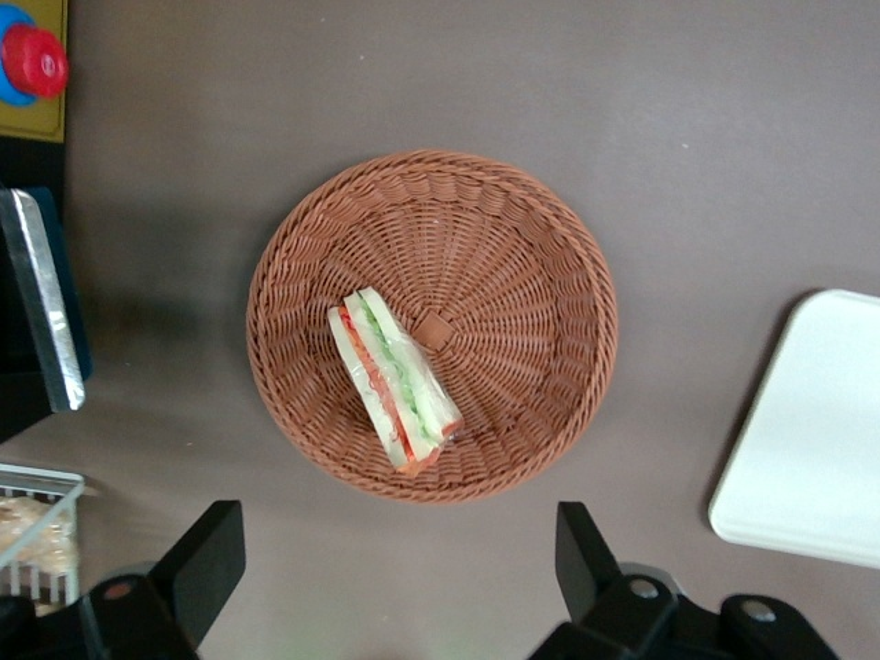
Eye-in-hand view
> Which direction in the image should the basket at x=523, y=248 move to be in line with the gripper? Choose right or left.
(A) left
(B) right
(A)
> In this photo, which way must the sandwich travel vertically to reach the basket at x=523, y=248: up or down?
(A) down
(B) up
(B)
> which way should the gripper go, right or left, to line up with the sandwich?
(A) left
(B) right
(A)
